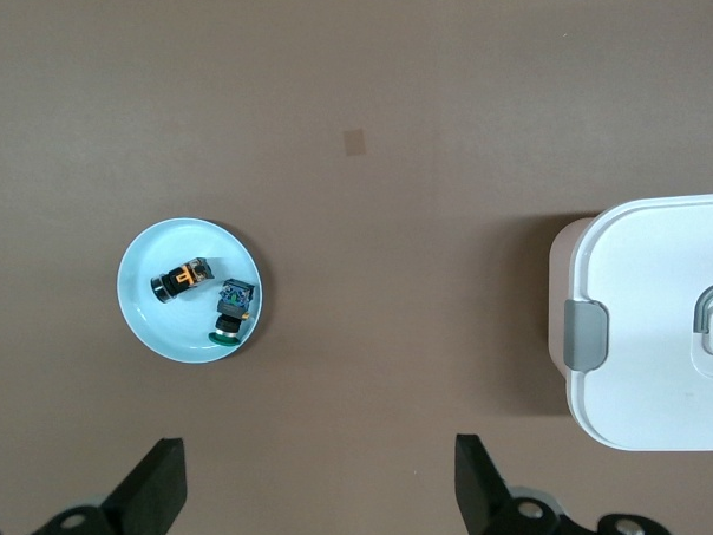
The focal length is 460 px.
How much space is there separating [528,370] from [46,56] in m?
0.71

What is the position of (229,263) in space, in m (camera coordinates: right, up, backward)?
(-0.160, 0.004, -0.575)

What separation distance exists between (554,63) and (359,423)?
0.50 meters

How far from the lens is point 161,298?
0.55 m

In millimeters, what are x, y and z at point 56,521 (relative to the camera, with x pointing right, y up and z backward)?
(-68, -58, -102)

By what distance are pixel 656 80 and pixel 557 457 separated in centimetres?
47.2

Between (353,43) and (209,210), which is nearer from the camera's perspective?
(353,43)

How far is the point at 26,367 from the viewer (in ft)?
2.01

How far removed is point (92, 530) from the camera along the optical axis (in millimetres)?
98

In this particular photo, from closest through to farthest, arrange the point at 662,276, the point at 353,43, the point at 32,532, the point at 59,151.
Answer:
the point at 662,276, the point at 353,43, the point at 59,151, the point at 32,532

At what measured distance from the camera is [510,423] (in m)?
0.59

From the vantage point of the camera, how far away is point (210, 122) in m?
0.55

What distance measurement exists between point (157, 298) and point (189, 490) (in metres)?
0.28

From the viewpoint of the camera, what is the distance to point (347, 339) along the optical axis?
58.4cm

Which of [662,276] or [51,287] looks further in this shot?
[51,287]

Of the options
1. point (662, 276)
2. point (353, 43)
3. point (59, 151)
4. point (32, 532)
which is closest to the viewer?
point (662, 276)

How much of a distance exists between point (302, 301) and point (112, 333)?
261 millimetres

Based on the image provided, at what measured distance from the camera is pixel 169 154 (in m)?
0.56

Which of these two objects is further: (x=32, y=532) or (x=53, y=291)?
(x=32, y=532)

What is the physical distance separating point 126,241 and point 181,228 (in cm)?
7.6

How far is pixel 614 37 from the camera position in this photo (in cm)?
51.5

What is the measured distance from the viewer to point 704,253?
395mm

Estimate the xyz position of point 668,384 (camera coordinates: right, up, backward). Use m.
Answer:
(0.283, -0.106, -0.413)
